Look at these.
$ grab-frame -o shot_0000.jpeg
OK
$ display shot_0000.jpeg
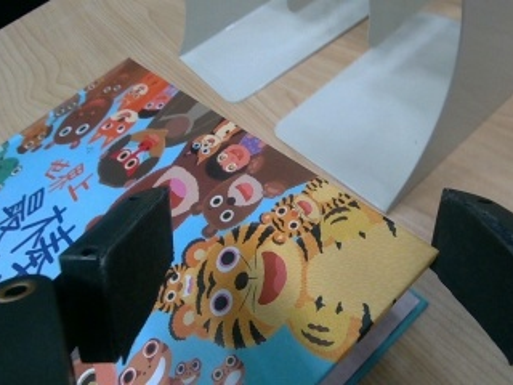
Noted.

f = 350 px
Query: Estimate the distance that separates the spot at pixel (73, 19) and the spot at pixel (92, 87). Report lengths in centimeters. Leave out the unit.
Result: 17.6
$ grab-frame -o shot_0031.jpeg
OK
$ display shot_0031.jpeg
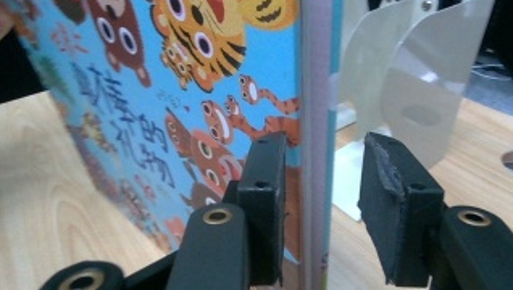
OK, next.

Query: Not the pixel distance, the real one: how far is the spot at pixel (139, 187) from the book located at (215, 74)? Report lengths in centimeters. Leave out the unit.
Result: 15.6
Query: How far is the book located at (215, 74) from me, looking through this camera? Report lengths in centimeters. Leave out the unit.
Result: 13.7
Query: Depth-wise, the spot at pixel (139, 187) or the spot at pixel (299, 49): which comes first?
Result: spot at pixel (299, 49)
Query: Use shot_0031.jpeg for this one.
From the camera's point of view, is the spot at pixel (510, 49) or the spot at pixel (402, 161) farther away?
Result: spot at pixel (510, 49)
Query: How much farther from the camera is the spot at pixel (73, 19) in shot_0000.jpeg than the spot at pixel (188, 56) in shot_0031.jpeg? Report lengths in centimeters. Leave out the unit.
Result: 23.5
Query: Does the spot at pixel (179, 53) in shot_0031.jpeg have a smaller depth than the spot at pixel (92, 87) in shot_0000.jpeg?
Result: yes
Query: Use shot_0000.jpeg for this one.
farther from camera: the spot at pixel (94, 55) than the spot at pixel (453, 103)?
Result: yes
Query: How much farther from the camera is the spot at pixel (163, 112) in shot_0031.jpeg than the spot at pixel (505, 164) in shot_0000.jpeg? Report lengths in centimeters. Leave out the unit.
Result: 3.3
